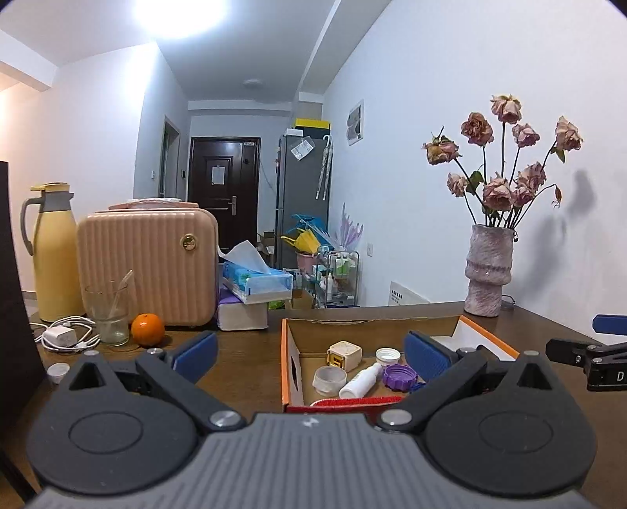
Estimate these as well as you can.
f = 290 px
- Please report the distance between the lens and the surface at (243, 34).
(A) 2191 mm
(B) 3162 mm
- (A) 2191 mm
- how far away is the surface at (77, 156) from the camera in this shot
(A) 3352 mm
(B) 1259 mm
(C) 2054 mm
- (C) 2054 mm
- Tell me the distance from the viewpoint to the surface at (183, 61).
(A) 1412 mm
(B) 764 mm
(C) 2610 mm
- (C) 2610 mm
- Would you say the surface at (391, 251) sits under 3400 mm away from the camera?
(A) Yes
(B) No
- (A) Yes
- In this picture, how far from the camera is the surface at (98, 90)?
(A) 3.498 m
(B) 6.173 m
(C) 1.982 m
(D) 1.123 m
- (C) 1.982 m
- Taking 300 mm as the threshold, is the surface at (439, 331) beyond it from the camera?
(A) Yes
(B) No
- (A) Yes
